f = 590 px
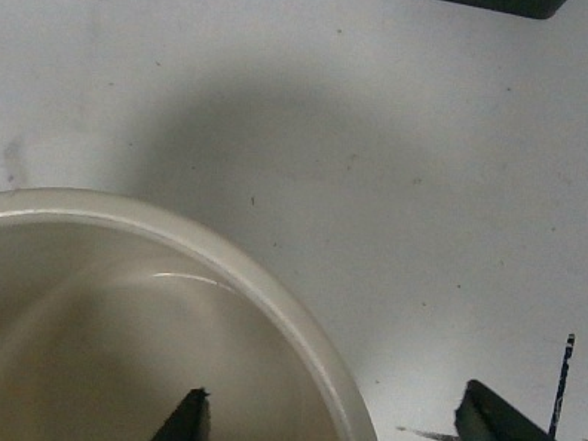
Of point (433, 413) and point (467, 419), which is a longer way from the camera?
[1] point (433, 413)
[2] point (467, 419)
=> [1] point (433, 413)
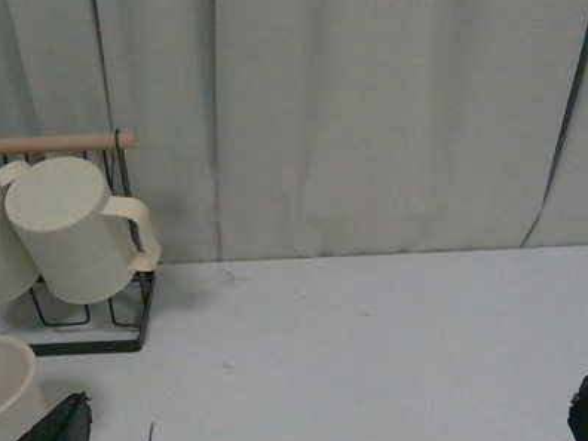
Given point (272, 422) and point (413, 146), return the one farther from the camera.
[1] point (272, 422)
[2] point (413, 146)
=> [2] point (413, 146)
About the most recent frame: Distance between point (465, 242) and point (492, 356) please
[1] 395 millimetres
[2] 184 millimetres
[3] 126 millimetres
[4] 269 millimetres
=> [2] 184 millimetres
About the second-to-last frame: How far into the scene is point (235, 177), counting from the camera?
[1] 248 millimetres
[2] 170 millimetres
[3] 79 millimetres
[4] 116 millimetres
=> [2] 170 millimetres
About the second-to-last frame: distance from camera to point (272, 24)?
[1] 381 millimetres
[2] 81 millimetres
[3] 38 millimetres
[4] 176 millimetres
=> [4] 176 millimetres
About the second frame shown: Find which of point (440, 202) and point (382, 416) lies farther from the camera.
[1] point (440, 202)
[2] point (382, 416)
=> [1] point (440, 202)
